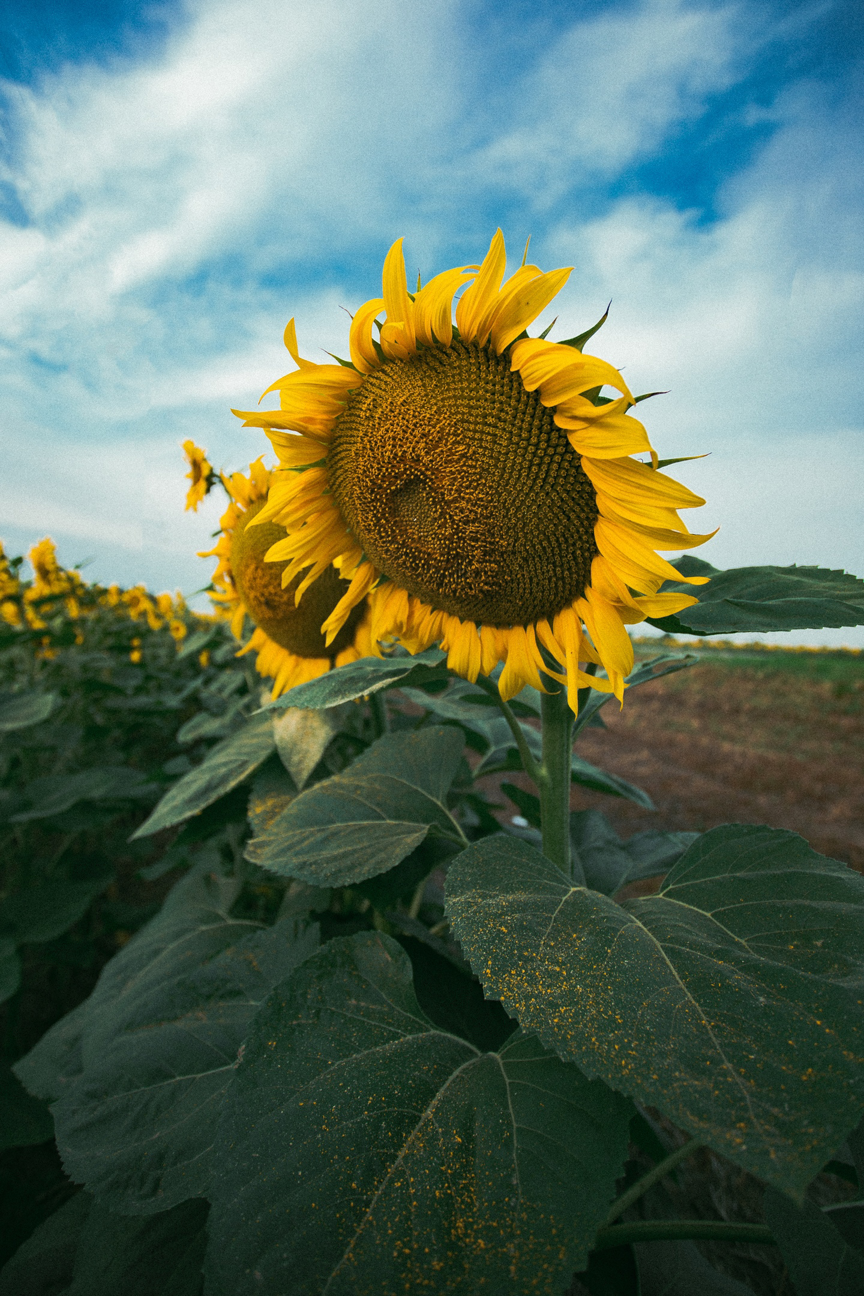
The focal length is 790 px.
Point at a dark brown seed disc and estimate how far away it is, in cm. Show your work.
Pixel: (465, 486)
Edges: (372, 375), (561, 608)
Span in pixels = √((561 - 372)² + (608 - 375)²) = 300 px
Real span ≈ 16.7 cm
Distance from the camera = focal length × real span / span in pixels = 790 × 16.7 / 300 = 44.0 cm
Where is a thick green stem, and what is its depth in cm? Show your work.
Pixel: (556, 775)
Edges: (553, 679), (566, 873)
Span in pixels = √((566 - 553)² + (873 - 679)²) = 194 px
Real span ≈ 11.7 cm
Distance from the camera = focal length × real span / span in pixels = 790 × 11.7 / 194 = 47.6 cm
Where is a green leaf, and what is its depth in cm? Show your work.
Pixel: (167, 1045)
Edges: (113, 1208), (234, 881)
Span in pixels = √((234 - 113)² + (1208 - 881)²) = 349 px
Real span ≈ 21.3 cm
Distance from the camera = focal length × real span / span in pixels = 790 × 21.3 / 349 = 48.2 cm
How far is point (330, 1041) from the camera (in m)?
0.38
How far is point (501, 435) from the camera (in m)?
0.42
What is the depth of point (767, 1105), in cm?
29.0
